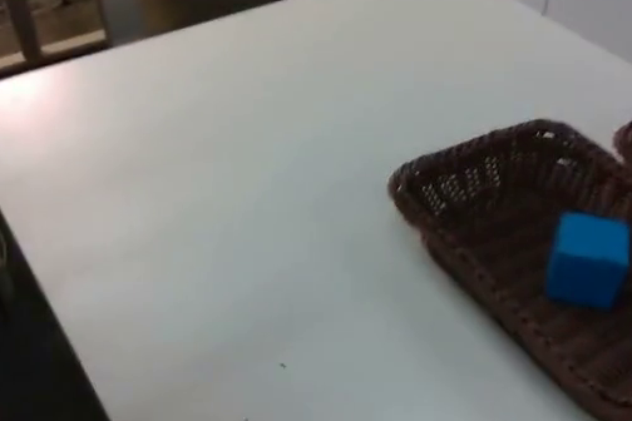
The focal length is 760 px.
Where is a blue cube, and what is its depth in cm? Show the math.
Location: (587, 268)
Edge pixels: (581, 305), (597, 217)
Apparent size = sqrt((597 - 581)^2 + (305 - 217)^2) = 89 px
Physical size: about 6.9 cm
Depth = focal length * physical size / apparent size = 760 * 6.9 / 89 = 58.9 cm
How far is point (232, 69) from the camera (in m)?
0.89
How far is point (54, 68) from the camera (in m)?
0.90
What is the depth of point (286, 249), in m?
0.68
